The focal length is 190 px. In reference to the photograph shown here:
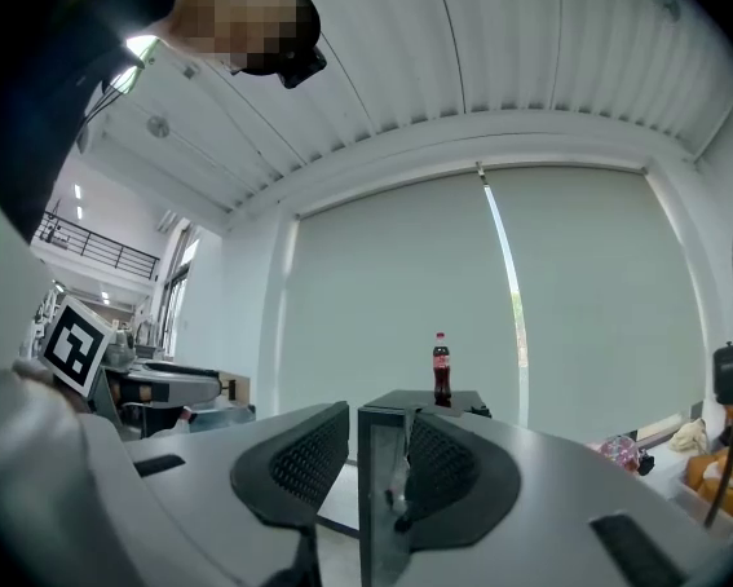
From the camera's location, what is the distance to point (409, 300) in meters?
1.17

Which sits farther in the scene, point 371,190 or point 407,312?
point 371,190

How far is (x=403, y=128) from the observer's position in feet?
4.21

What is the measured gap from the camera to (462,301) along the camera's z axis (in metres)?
1.03

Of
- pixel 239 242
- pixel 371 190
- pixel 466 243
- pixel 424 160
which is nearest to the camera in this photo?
pixel 466 243

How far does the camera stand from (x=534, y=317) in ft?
2.72

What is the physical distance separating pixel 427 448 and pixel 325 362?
1.32m

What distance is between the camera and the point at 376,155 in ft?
4.46

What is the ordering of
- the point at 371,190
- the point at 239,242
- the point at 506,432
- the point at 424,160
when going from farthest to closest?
the point at 239,242 → the point at 371,190 → the point at 424,160 → the point at 506,432

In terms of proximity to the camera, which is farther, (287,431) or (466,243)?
(466,243)

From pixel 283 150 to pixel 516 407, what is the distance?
248.5cm

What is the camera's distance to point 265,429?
2.66 inches

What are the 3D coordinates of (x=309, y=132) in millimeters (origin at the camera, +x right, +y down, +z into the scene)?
(-467, -1298, 1328)

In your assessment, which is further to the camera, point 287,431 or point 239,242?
point 239,242

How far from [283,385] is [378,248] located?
4.170ft

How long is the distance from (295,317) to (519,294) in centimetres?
154.6

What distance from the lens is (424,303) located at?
112.1cm

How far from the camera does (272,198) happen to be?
1.81 metres

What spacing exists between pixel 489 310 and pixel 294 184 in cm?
188.2

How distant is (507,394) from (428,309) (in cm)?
63.8

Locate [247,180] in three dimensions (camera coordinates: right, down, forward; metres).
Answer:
(-1.248, -1.196, 1.763)

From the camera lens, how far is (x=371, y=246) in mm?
1398

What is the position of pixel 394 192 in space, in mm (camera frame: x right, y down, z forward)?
(217, -808, 1463)
